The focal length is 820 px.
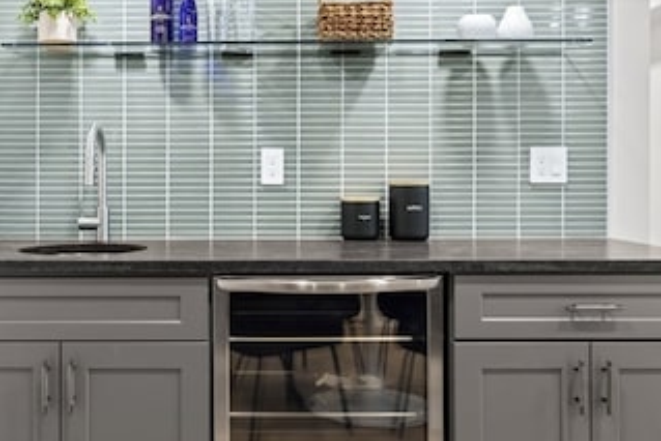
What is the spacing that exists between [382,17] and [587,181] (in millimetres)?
921

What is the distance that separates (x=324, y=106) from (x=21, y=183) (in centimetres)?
109

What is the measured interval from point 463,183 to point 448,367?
0.85 meters

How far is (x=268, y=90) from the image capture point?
2836 millimetres

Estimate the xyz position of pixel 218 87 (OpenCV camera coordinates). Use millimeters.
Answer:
(-392, -464, 2814)

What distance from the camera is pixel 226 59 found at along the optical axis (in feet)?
9.24

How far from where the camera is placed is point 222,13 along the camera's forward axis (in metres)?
2.73

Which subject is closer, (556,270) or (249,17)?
(556,270)

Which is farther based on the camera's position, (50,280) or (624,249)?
(624,249)

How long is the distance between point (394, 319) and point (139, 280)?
0.69 metres

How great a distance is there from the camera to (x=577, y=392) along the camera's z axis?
2.26m

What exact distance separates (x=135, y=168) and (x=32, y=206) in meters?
0.39

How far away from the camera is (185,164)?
281 centimetres

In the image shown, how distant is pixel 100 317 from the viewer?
6.98 ft

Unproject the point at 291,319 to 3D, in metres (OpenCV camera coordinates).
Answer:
(-0.11, 0.26, 2.19)

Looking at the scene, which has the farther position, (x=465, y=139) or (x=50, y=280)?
(x=465, y=139)

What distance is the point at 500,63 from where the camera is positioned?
290 centimetres

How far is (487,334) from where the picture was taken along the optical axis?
225cm

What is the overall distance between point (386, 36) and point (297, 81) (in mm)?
350

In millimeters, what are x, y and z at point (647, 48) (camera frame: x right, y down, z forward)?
(1085, -599, 2966)

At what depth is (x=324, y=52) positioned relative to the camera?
112 inches
